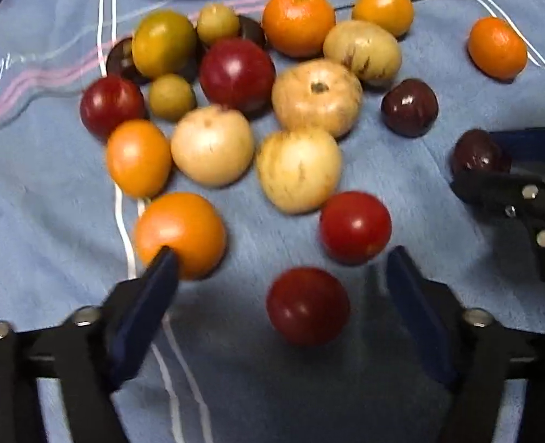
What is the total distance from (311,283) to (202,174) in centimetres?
7.2

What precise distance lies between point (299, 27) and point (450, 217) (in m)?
0.133

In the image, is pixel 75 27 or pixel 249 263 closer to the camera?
pixel 249 263

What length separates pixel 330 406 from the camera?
124 mm

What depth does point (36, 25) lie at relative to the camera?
0.244 m

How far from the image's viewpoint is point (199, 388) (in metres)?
0.130

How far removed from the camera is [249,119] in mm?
180

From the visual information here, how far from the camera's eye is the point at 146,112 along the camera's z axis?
18.6 centimetres

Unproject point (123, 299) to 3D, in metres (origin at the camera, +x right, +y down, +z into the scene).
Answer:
(-0.041, 0.023, 0.085)

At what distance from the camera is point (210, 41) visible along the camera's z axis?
16.5cm

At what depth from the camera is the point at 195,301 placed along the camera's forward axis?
0.481 ft

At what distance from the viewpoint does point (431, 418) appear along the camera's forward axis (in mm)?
116

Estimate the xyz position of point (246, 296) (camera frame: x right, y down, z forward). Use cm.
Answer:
(-1.1, 3.4, 14.6)

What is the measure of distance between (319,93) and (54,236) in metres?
0.164

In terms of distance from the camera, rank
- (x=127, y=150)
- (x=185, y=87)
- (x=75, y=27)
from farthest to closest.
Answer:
(x=75, y=27) > (x=185, y=87) > (x=127, y=150)

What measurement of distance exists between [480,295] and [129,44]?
253 mm

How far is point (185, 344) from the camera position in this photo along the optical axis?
139mm

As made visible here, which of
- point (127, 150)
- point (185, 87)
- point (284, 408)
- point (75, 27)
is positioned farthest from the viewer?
point (75, 27)

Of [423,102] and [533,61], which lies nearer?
[423,102]

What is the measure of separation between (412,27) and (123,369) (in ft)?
0.831

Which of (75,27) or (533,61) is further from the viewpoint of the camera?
(75,27)

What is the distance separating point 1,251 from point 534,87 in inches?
14.82

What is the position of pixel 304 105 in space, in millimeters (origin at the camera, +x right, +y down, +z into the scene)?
(15, -55, 152)
